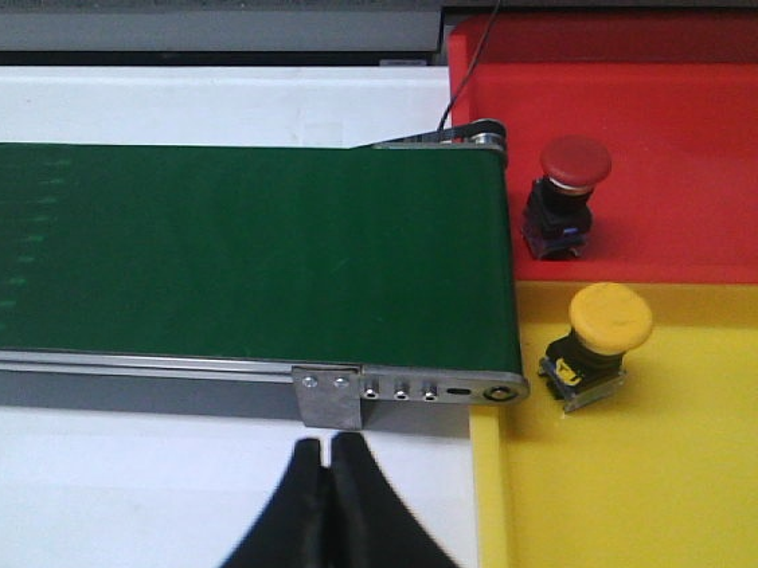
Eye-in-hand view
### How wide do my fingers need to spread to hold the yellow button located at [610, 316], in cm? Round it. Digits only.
4

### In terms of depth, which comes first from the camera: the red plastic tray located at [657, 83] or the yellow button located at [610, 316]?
yellow button

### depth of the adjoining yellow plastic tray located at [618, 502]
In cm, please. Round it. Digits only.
34

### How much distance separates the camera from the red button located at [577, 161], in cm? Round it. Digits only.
37

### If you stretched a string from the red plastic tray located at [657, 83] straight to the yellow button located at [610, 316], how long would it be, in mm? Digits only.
294

